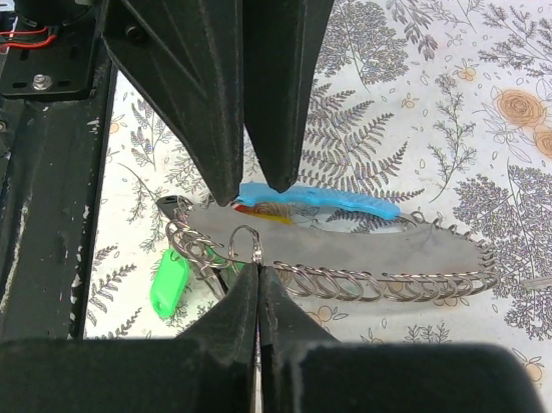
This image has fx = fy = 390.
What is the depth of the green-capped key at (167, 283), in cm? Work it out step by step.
Physical size ≈ 1.9 cm
Opposite edges: (155, 279), (184, 290)
Apparent size = sqrt((184 - 155)^2 + (290 - 279)^2) = 31 px
Depth = focal length * physical size / apparent size = 390 * 1.9 / 31 = 23.9 cm
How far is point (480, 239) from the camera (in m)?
0.27
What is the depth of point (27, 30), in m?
0.33
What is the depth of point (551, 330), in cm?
24.2
